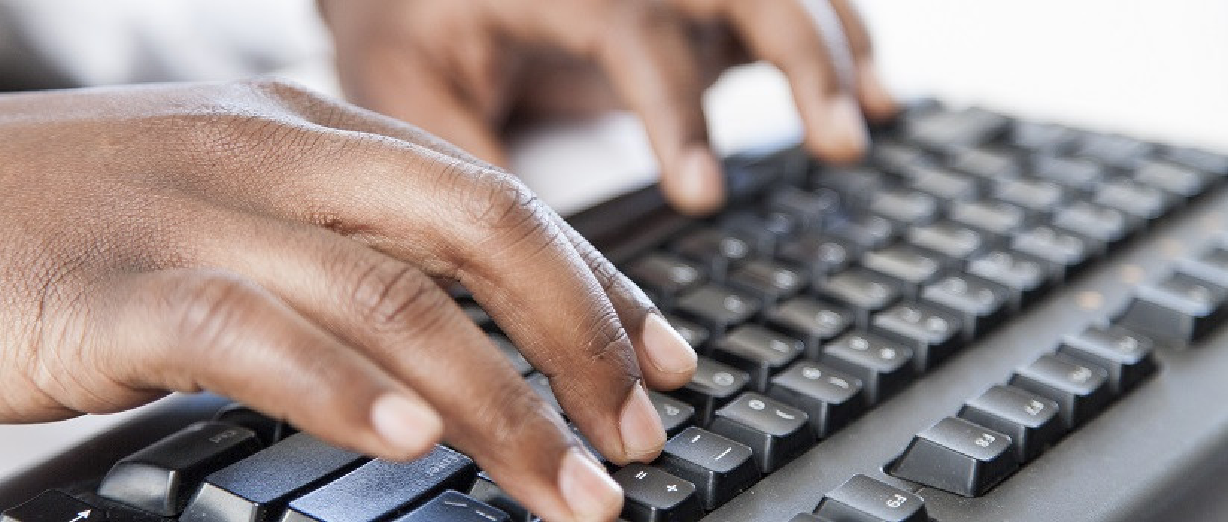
<question>Camera distance of the key cap at <957, 458> in meters? Answer in JSON.</question>
<answer>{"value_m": 0.312}</answer>
<question>Let me check the distance from the key cap at <957, 458> to the spot at pixel <564, 266>. [meters] Answer in JSON.</question>
<answer>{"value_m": 0.066}</answer>
<question>From the camera, how far is the spot at pixel <611, 400> in meters? Answer in JSON.</question>
<answer>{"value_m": 0.308}</answer>
<question>The spot at pixel <305, 163> from the spot at pixel <611, 400>, distance in meters? Answer in JSON.</question>
<answer>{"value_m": 0.062}</answer>
<question>Need depth of the spot at pixel <1055, 239> from the camera. [meters] Answer in JSON.</question>
<answer>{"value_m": 0.396}</answer>
<question>Give me the range from the camera to the spot at pixel <564, 266>. [meters] Answer in JSON.</question>
<answer>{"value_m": 0.316}</answer>
<question>Less than 0.22 m from the camera: is that where the spot at pixel <305, 163> is? Answer in JSON.</question>
<answer>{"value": false}</answer>
